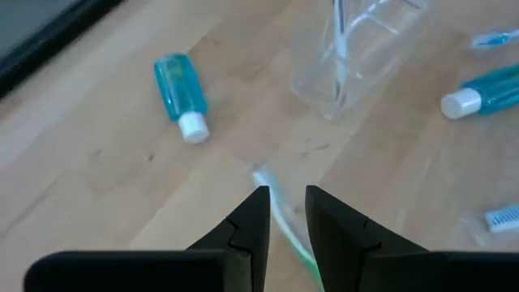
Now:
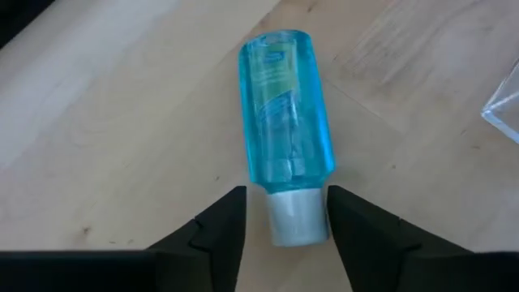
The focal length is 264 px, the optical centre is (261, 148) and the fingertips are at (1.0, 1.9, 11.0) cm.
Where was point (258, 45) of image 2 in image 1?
[163, 61]
